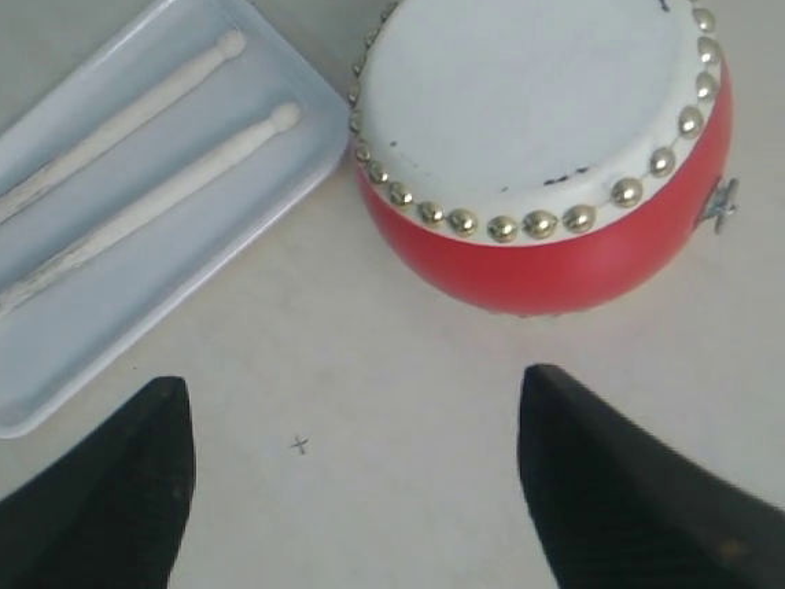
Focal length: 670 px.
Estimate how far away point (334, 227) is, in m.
0.346
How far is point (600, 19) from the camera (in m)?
0.217
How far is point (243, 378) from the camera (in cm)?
33.2
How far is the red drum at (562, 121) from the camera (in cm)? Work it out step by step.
Real size ≈ 12.3 cm
Edge pixels: (355, 138), (731, 108)
Size in pixels = √((731 − 355)² + (138 − 108)²) = 377 px
Depth = focal length × real size ÷ size in pixels = 670 × 12.3 ÷ 377 = 21.9 cm
